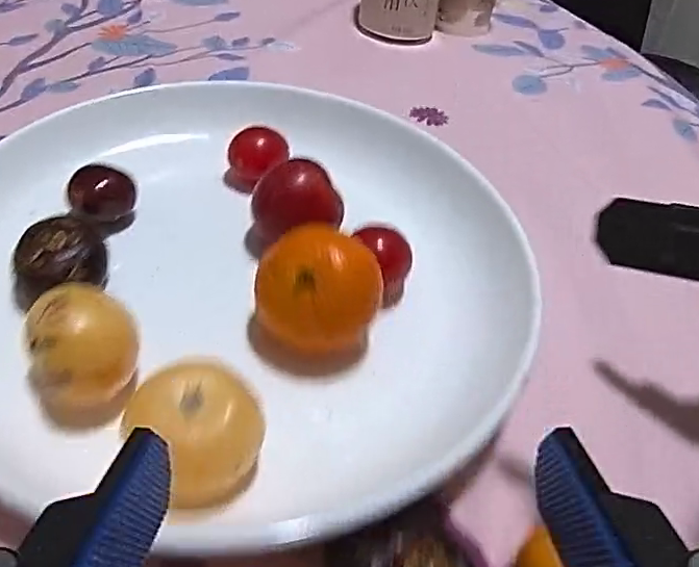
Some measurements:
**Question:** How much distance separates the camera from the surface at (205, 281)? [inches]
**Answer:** ~10.4 in

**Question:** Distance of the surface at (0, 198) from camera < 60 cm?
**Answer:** yes

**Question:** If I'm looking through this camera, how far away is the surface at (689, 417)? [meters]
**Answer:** ~0.244 m

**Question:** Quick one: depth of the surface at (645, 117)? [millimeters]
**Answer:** ~442 mm

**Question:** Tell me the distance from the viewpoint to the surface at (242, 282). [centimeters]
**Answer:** ~26.6 cm

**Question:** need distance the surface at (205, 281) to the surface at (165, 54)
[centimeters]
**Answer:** ~24.8 cm

